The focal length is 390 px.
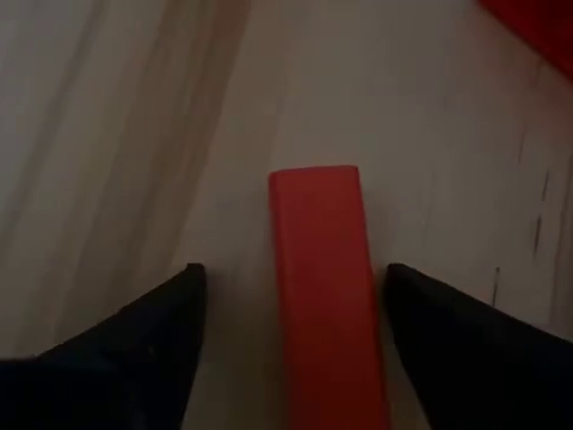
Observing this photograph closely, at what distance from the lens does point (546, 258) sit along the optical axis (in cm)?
11.2

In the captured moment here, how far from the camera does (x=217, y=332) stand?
0.336 feet

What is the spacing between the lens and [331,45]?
0.400 feet

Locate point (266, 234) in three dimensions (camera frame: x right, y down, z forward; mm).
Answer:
(-6, 6, 109)

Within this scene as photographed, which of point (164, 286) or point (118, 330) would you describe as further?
point (164, 286)

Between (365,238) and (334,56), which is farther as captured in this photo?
(334,56)

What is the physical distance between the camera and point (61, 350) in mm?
59

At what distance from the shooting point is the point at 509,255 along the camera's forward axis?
0.365 feet

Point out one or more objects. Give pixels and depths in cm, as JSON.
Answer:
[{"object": "red bar", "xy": [324, 287], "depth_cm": 8.6}]

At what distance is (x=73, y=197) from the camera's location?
0.108 metres

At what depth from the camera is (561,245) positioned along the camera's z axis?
0.113m

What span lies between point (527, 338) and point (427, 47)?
3.66 inches

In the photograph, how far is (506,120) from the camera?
0.120m

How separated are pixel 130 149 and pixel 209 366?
6.5cm

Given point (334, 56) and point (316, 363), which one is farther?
point (334, 56)

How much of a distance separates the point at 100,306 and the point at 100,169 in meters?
0.039

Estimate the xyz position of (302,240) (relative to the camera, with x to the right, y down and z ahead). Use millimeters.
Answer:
(4, 6, 88)
